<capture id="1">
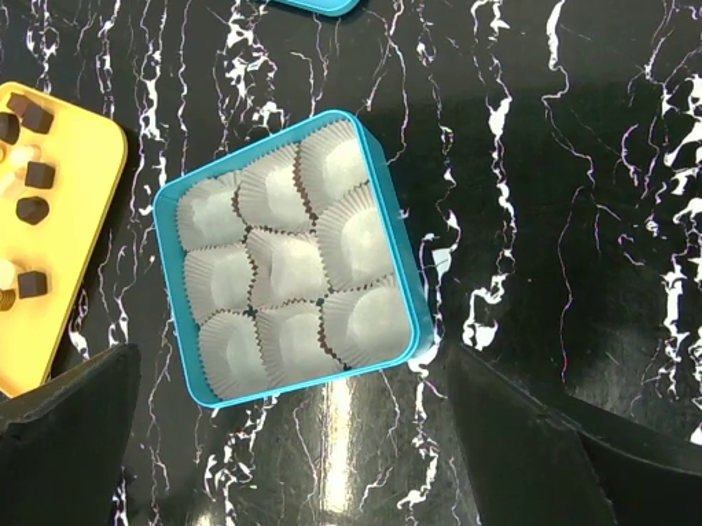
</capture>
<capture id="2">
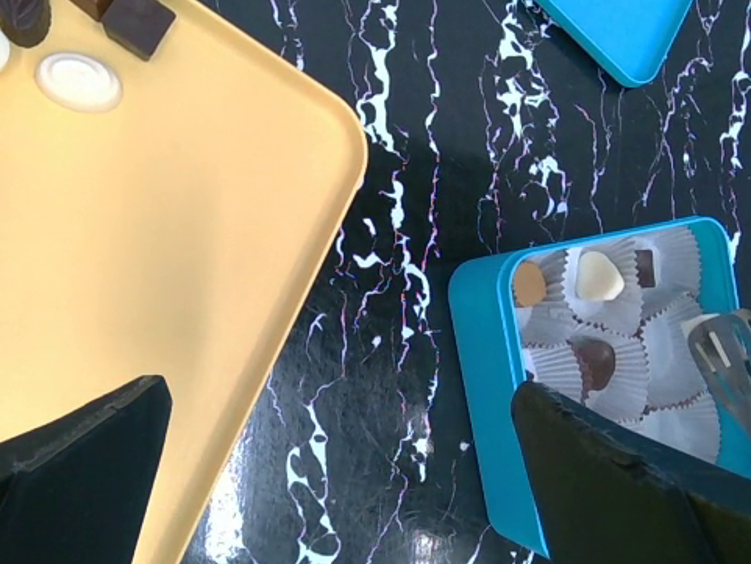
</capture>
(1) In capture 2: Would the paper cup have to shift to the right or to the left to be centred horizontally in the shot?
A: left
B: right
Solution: A
